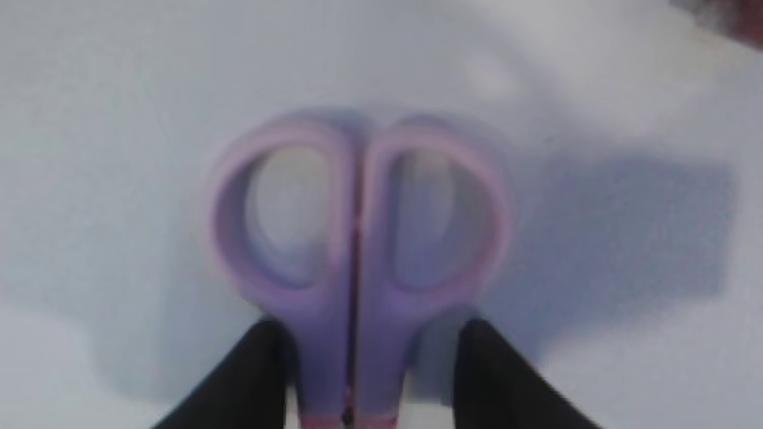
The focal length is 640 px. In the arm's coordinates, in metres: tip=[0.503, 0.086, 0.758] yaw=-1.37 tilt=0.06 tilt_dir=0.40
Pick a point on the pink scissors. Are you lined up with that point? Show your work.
Pink scissors: pixel (352, 321)
Where the gripper would land: (369, 364)
Gap right in the picture ≈ -0.003 m
Gap up in the picture ≈ 0.013 m
Picture right, in the arm's axes = (cos(yaw), sin(yaw)) = (cos(-1.37), sin(-1.37)) = (0.199, -0.980)
Picture up, in the arm's axes = (-sin(yaw), cos(yaw)) = (0.980, 0.199)
Move = gap right × picture right + gap up × picture up = -0.003 × (0.199, -0.980) + 0.013 × (0.980, 0.199) = (0.012, 0.006) m
Target = tip + move = (0.503, 0.086) + (0.012, 0.006) = (0.515, 0.092) m
Distance to move = √(0.012² + 0.006²) = 0.013 m
Lined up (within 0.02 m)? 0.013 < 0.02, so yes
